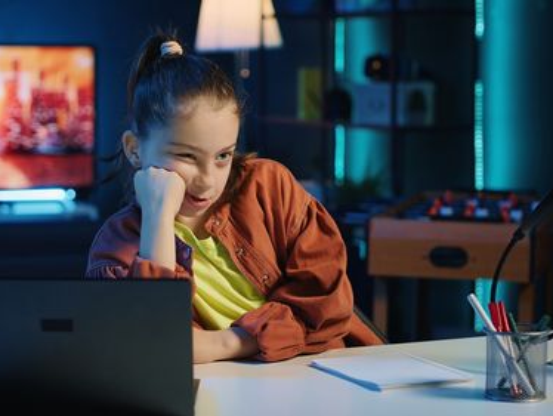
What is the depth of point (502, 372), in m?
1.705
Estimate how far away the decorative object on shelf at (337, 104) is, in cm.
509.8
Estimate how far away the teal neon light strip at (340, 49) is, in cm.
565.6
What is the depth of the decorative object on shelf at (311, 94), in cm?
560.2
